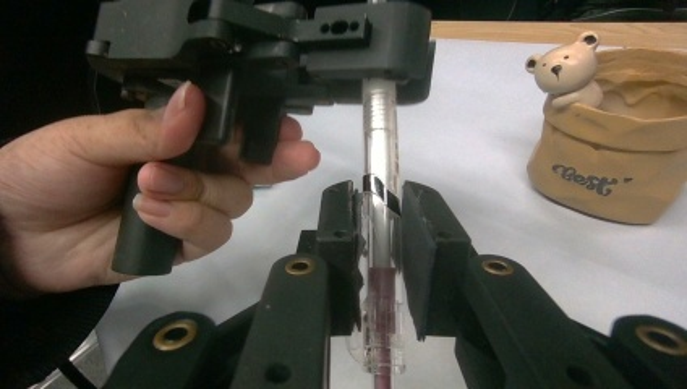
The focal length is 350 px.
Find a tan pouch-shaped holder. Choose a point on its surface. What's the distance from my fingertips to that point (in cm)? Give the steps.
Where the fingertips would meet: pixel (370, 214), depth ≈ 11.2 cm
Tan pouch-shaped holder: pixel (606, 166), depth ≈ 18.7 cm
Forward = object depth − fingertip depth = 18.7 − 11.2 = 7.5 cm
Right of the fingertips ≈ 13.2 cm
Down from the fingertips ≈ -2.1 cm
Straight-line distance = √(forward² + right² + down²) = √(7.5² + 13.2² + (-2.1)²) = 15.3 cm
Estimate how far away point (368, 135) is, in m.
0.096
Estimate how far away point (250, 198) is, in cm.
18.0
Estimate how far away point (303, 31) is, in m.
0.119
